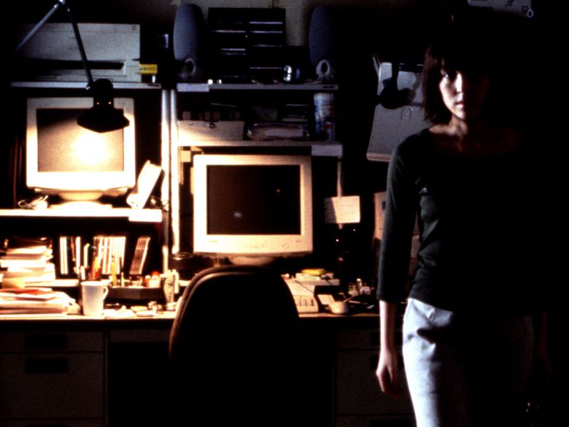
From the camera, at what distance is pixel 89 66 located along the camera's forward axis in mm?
3090

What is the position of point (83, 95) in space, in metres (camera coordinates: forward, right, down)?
(3.19, -0.83, -0.49)

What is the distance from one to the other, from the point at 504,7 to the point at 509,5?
21 mm

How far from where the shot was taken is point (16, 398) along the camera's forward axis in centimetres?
280

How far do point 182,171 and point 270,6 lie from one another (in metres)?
0.86

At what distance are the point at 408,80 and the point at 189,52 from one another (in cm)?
92

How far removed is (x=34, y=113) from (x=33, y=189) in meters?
0.31

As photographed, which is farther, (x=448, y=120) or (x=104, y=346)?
(x=104, y=346)

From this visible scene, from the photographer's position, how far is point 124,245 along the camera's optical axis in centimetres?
322

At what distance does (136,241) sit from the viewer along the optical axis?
131 inches

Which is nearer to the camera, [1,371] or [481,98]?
[481,98]

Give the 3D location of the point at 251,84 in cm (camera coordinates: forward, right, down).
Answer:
(315, -13, -53)

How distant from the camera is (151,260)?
3337 mm

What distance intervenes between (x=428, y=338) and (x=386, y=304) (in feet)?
0.49

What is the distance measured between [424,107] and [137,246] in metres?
1.60

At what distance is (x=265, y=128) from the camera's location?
126 inches

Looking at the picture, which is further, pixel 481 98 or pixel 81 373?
pixel 81 373

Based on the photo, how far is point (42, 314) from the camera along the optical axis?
2876mm

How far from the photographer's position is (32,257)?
119 inches

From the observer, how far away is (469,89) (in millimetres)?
1783

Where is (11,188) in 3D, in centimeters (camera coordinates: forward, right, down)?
(314, -111, -10)
